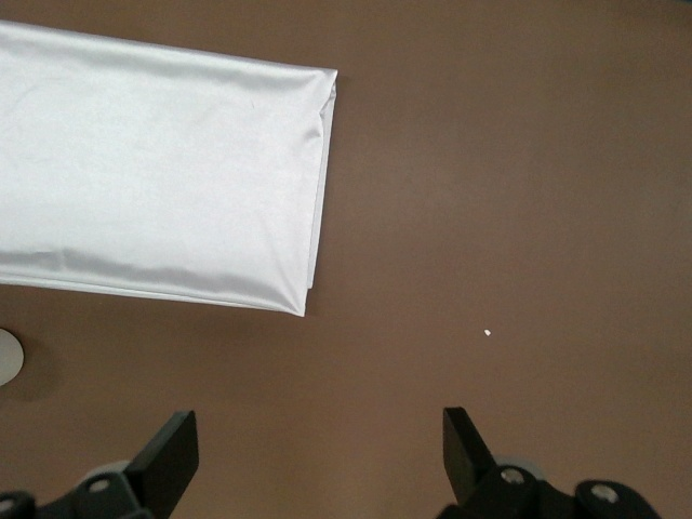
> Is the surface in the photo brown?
Yes, the surface is brown.
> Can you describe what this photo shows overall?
A folded, silvery-white cloth lies on a plain brown surface at the upper left. Two black gripper fingers reach in from the bottom edge, and part of a round, pale object shows at the left edge. The right side of the surface is mostly empty apart from a tiny white speck.
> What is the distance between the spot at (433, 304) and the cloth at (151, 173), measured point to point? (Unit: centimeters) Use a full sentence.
The spot at (433, 304) and the cloth at (151, 173) are 45.2 cm apart.
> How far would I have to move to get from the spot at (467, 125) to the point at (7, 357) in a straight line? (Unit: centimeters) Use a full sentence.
distance from the spot at (467, 125) to the point at (7, 357) is roughly 72.7 cm
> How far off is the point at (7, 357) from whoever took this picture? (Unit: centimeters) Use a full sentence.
Relative to the camera, the point at (7, 357) sits at a depth of 57.3 cm.
